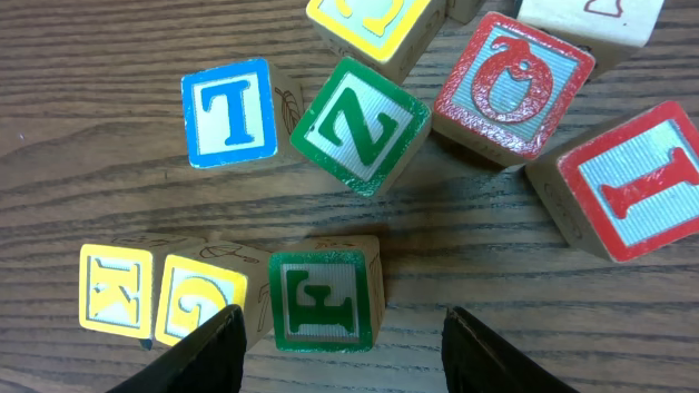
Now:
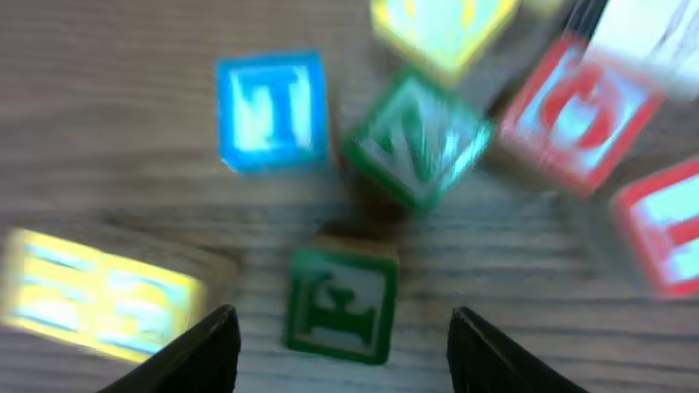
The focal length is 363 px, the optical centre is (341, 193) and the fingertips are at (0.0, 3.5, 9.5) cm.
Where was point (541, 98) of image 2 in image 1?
[470, 78]
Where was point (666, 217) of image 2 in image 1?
[601, 185]
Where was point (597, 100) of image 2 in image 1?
[527, 72]
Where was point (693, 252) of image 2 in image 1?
[635, 217]
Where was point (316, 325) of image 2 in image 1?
[302, 322]
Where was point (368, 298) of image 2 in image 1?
[343, 291]
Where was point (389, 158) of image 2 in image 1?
[335, 150]
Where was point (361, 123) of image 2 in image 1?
[308, 119]
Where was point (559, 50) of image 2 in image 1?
[487, 27]
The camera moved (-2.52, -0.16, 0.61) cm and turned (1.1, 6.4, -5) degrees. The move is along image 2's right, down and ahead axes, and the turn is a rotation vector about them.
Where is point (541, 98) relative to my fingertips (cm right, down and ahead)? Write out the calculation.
Match in image 1: (470, 78)
Lens distortion: small
Corrected for the turn = (470, 78) rotated by (-1.1, -6.4, 5) degrees = (434, 99)
Shift in x = 434 − 541 = -107 px
Pixels from centre = 434 − 341 = 93 px
Depth = (focal length × move right − pixels from centre × move ahead) / shift = (363 × (-2.52) − 93 × 0.61) / (-107) = (-914.76 − 56.73) / (-107) = -971.49 / (-107) = 9.1 cm
Right of the camera = (x − centre x) × depth / focal length = (541 − 341) × 9.1 / 363 = 5.0 cm
Down from the camera = (y − centre y) × depth / focal length = (98 − 193) × 9.1 / 363 = -2.4 cm
From the fingertips = (right, down, depth) − fingertips = (5.0, -2.4, 9.1) − (0.0, 3.5, 9.5) = (5.0, -5.9, -0.4) cm
Between the fingers? no
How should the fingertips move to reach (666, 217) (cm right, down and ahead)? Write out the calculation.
Match in image 1: (601, 185)
Lens distortion: small
Corrected for the turn = (601, 185) rotated by (-1.1, -6.4, 5) degrees = (544, 212)
Shift in x = 544 − 666 = -122 px
Pixels from centre = 544 − 341 = 203 px
Depth = (focal length × move right − pixels from centre × move ahead) / shift = (363 × (-2.52) − 203 × 0.61) / (-122) = (-914.76 − 123.83) / (-122) = -1038.59 / (-122) = 8.5 cm
Right of the camera = (x − centre x) × depth / focal length = (666 − 341) × 8.5 / 363 = 7.6 cm
Down from the camera = (y − centre y) × depth / focal length = (217 − 193) × 8.5 / 363 = 0.6 cm
From the fingertips = (right, down, depth) − fingertips = (7.6, 0.6, 8.5) − (0.0, 3.5, 9.5) = (7.6, -2.9, -1.0) cm
Between the fingers? no
